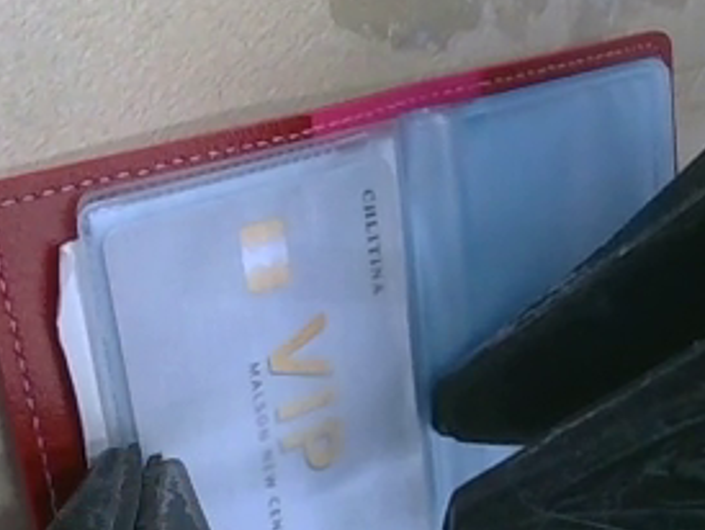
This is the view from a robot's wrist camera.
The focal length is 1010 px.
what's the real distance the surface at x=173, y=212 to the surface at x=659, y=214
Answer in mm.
approximately 81 millimeters
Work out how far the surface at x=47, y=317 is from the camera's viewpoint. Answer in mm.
approximately 138 millimeters
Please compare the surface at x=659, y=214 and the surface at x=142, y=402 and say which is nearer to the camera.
the surface at x=142, y=402
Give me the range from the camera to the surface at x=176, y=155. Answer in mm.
approximately 149 millimeters
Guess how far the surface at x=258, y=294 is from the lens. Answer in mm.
approximately 156 millimeters
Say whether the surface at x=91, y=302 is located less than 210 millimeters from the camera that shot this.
yes
